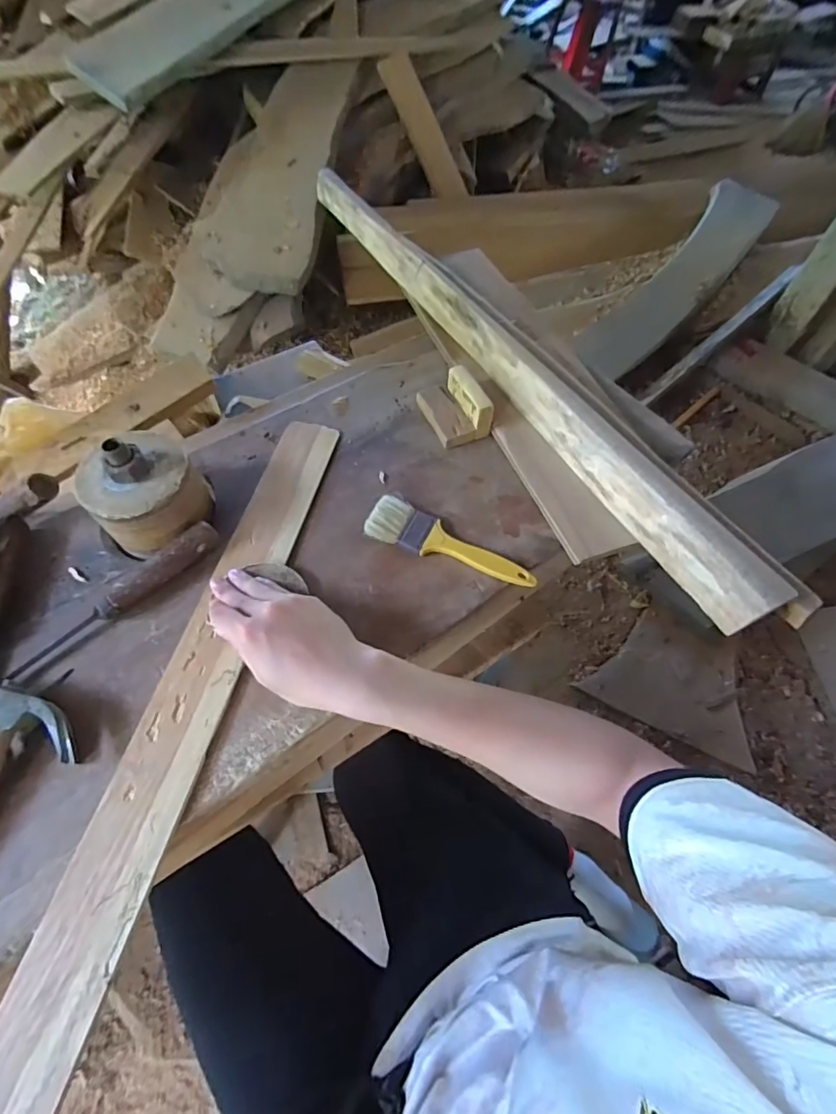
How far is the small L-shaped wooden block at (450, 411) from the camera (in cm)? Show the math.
Edge pixels: (448, 371), (488, 435)
Real size ≈ 8.7 cm
Size in pixels = √((488 − 448)² + (435 − 371)²) = 75 px
Focal length ≈ 500 px
Depth = focal length × real size ÷ size in pixels = 500 × 8.7 ÷ 75 = 58.0 cm
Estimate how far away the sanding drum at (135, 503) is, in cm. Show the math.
Edge pixels: (105, 440), (178, 537)
Real size ≈ 11.8 cm
Size in pixels = √((178 − 105)² + (537 − 440)²) = 121 px
Depth = focal length × real size ÷ size in pixels = 500 × 11.8 ÷ 121 = 48.8 cm
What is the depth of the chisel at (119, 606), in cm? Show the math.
Edge pixels: (2, 685), (215, 530)
Real size ≈ 24.4 cm
Size in pixels = √((215 − 2)² + (685 − 530)²) = 263 px
Depth = focal length × real size ÷ size in pixels = 500 × 24.4 ÷ 263 = 46.4 cm
